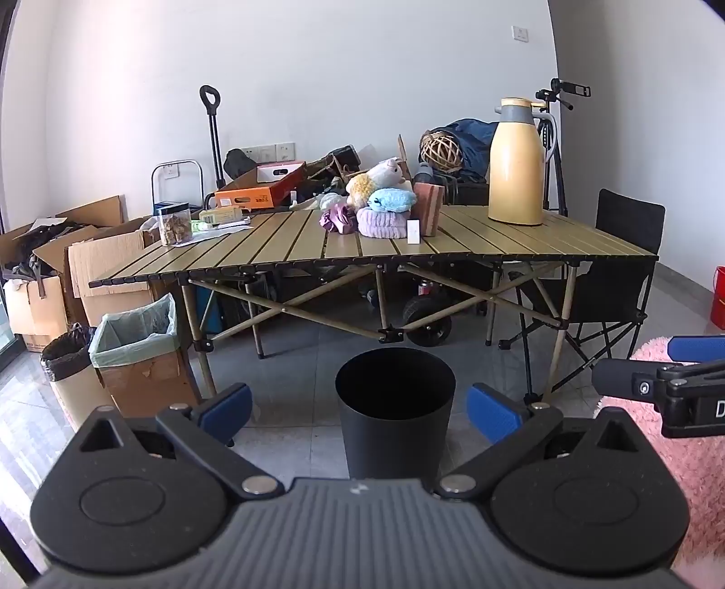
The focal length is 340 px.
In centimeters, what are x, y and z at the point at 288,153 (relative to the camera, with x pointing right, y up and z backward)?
(-33.9, 70.0, -146.0)

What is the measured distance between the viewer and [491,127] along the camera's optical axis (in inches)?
49.78

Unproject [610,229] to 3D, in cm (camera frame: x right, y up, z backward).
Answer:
(80.2, 23.7, -85.4)

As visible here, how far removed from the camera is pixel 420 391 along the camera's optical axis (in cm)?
69.6

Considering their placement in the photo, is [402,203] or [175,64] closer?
[402,203]

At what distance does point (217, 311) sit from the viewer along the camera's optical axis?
1.299 metres

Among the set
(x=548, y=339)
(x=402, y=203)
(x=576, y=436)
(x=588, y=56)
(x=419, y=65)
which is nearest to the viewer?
(x=576, y=436)

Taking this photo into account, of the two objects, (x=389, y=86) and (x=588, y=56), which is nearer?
(x=389, y=86)

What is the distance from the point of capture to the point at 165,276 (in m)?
0.518

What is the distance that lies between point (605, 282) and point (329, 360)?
3.177ft

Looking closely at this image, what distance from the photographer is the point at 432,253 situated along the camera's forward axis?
1.739ft

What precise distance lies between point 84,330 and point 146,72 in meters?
1.363

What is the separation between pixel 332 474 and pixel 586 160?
257.3 cm

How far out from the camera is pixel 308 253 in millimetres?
556

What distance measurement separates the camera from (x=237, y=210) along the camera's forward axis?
91.1 centimetres

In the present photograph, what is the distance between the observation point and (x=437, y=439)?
56.7 centimetres

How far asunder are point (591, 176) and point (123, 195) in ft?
10.128

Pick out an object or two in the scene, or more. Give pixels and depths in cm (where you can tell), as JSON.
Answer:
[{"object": "small white card", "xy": [413, 232], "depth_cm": 58.5}, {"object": "yellow thermos jug", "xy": [517, 163], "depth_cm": 68.3}, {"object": "black round trash bin", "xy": [395, 408], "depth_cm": 73.3}, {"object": "folding slatted table", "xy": [499, 245], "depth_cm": 57.0}, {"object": "lined round bin", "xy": [68, 372]}, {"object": "lined cardboard box", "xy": [136, 349], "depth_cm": 60.2}]
